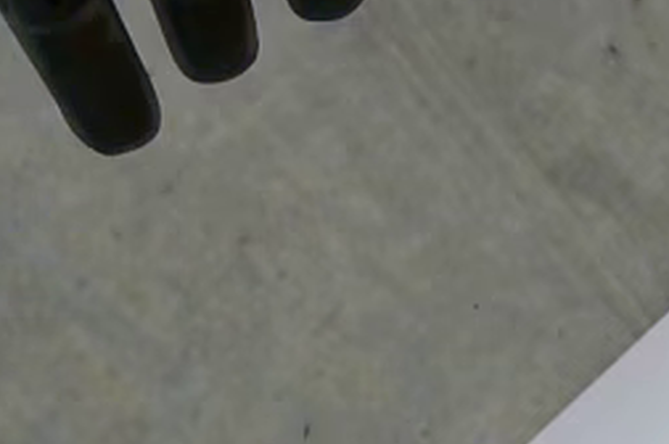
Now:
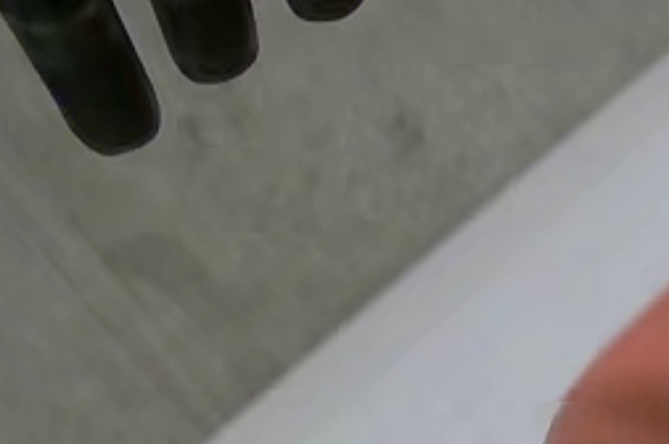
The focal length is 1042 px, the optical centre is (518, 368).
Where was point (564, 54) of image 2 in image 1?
out of view
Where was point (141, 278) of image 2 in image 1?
[577, 192]
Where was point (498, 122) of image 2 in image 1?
out of view
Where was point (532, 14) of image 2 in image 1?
out of view
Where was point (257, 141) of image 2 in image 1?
out of view
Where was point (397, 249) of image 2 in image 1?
out of view
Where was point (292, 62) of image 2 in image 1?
out of view
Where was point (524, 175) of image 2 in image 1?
out of view
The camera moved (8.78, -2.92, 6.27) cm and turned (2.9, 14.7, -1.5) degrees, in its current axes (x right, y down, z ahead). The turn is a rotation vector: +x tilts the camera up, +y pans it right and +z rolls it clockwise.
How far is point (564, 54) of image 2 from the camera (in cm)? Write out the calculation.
Match in image 1: out of view, so can't triangulate
Depth ≈ 73.9 cm
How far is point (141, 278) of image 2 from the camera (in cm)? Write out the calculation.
Match in image 1: (577, 192)
Lens distortion: small
Corrected for the turn = (577, 192) rotated by (-2.9, -14.7, 1.5) degrees = (311, 241)
Parallax in x = 311 − 141 = 170 px
Pixels from centre = 311 − 518 = -207 px
Depth = (focal length × move right − pixels from centre × move ahead) ÷ parallax = (1042 × 8.78 − (-207) × 6.27) ÷ 170 = (9148.76 − (-1297.89)) ÷ 170 = 10446.65 ÷ 170 = 61.5 cm
